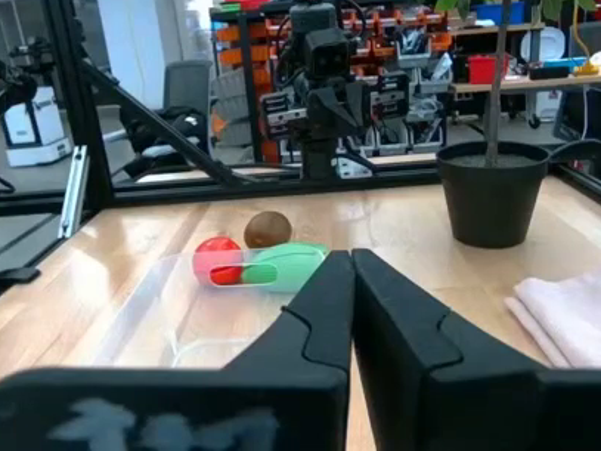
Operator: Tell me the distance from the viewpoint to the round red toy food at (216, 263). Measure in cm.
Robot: about 48.3 centimeters
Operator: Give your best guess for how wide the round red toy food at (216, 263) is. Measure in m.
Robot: about 0.049 meters
